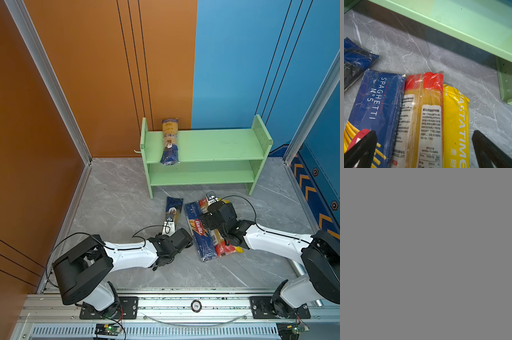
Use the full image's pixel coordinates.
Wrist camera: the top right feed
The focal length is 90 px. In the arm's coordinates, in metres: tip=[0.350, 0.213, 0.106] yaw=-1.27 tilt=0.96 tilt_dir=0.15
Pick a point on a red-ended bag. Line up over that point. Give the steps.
Red-ended bag: pixel (426, 101)
Going straight down, the gripper lands at: (417, 134)
Error right in the image ≈ 0.014 m
Error up in the image ≈ 0.047 m
Image right, in the arm's axes = (cos(yaw), sin(yaw)) = (cos(-1.27), sin(-1.27)) = (0.296, -0.955)
Image up, in the arm's axes = (-sin(yaw), cos(yaw)) = (0.955, 0.296)
Move = error right × image right + error up × image up = 0.014 × (0.296, -0.955) + 0.047 × (0.955, 0.296) = (0.049, 0.001) m
Target = tip + move = (0.350, 0.213) + (0.049, 0.001) = (0.399, 0.214) m
Length of the move = √(0.049² + 0.001²) = 0.049 m
Already lined up (within 0.02 m)? 0.049 ≥ 0.02, so no
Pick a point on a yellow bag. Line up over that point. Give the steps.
Yellow bag: pixel (456, 116)
Going straight down, the gripper lands at: (417, 134)
Error right in the image ≈ 0.075 m
Error up in the image ≈ 0.028 m
Image right, in the arm's axes = (cos(yaw), sin(yaw)) = (cos(-1.27), sin(-1.27)) = (0.296, -0.955)
Image up, in the arm's axes = (-sin(yaw), cos(yaw)) = (0.955, 0.296)
Move = error right × image right + error up × image up = 0.075 × (0.296, -0.955) + 0.028 × (0.955, 0.296) = (0.049, -0.063) m
Target = tip + move = (0.350, 0.213) + (0.049, -0.063) = (0.399, 0.150) m
Length of the move = √(0.049² + (-0.063)²) = 0.080 m
Already lined up (within 0.02 m)? 0.080 ≥ 0.02, so no
